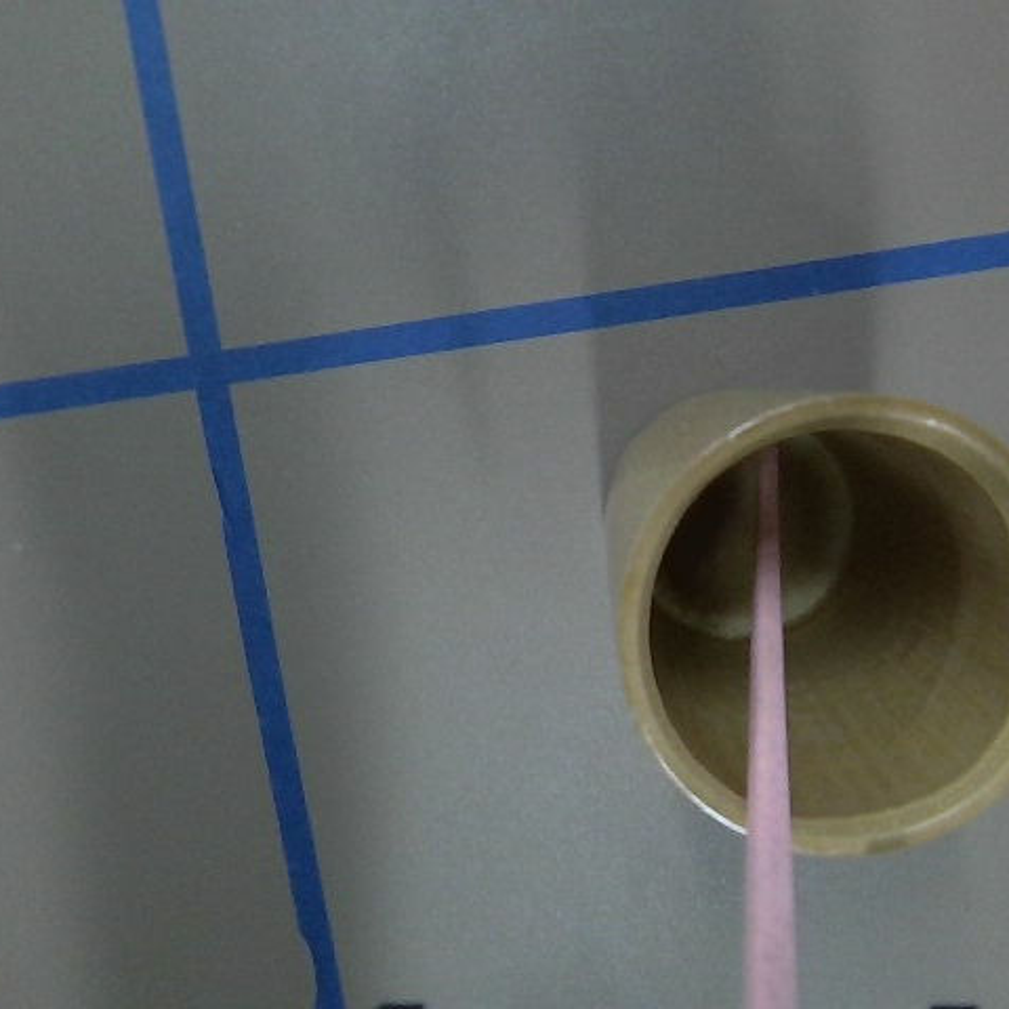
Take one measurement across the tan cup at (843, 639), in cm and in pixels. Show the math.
Physical size ~ 8.0 cm
Endpoints: (843, 396), (843, 854)
Size in the image = 854 - 396 = 458 px
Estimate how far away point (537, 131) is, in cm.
27.8
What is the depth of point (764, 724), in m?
0.17
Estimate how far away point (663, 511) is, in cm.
16.4
